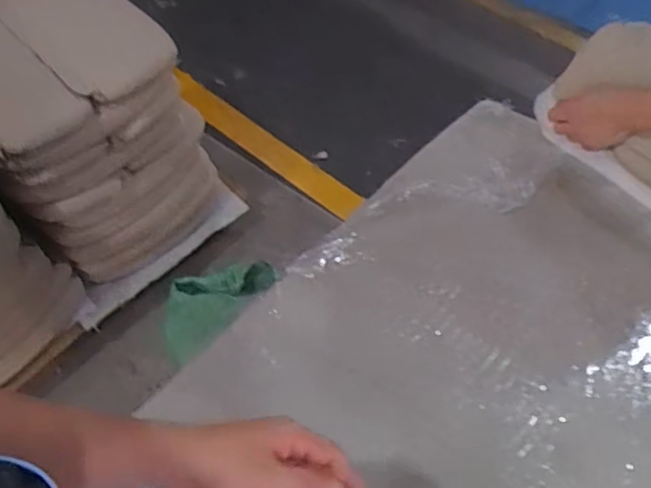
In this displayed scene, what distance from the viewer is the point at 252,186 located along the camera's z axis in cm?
193.8

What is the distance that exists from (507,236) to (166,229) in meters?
0.960

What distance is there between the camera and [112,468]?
0.480m

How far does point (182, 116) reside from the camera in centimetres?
151.4

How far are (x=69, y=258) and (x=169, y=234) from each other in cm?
25.9

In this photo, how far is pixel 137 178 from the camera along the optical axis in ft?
4.783

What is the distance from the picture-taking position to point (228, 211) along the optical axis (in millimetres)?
1717

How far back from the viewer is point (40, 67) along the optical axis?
4.166 ft

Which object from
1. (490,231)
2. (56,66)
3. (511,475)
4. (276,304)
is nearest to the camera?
(511,475)

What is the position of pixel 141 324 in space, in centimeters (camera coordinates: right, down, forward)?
(-47.8, 21.0, 163.3)

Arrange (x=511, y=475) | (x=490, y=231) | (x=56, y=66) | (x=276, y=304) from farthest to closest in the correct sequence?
(x=56, y=66) > (x=490, y=231) > (x=276, y=304) > (x=511, y=475)

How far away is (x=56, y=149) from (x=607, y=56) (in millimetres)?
1030

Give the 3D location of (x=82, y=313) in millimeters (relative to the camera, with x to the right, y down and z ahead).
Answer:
(-586, 166, 1509)

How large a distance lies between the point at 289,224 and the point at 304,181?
14.6cm

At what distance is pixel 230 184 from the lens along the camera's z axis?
5.928 feet

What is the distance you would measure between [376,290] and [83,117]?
0.762 meters

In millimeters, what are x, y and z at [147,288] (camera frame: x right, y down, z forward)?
(-463, 115, 1629)

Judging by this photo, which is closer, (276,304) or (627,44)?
(276,304)

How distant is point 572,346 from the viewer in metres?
0.847

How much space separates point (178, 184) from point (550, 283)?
1011 millimetres

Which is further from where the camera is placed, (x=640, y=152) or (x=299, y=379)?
(x=640, y=152)

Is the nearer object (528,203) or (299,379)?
(299,379)

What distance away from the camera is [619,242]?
95.1cm
